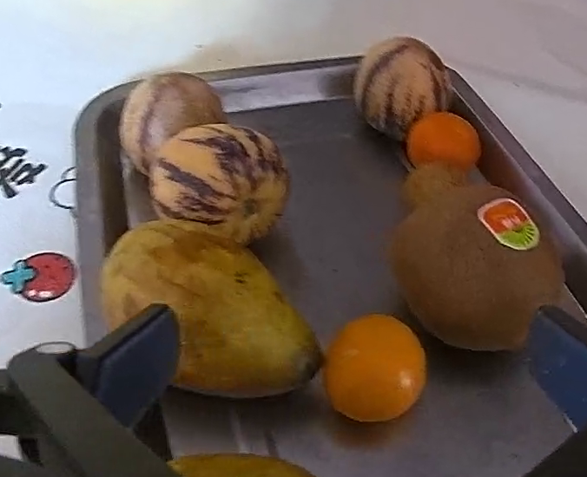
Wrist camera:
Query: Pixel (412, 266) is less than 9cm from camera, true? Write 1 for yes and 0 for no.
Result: 0
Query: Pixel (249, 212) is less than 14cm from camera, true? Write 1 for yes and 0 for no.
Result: 0
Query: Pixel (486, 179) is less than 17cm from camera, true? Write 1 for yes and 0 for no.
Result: 0
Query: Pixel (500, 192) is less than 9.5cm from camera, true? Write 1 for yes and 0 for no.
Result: 0
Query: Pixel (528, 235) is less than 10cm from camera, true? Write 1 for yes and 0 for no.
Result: 0
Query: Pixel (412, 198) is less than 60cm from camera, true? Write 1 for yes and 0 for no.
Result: 1
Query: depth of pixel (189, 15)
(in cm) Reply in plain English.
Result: About 40.8cm.
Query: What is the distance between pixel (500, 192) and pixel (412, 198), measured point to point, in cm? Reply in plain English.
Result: About 5.5cm, straight-line.
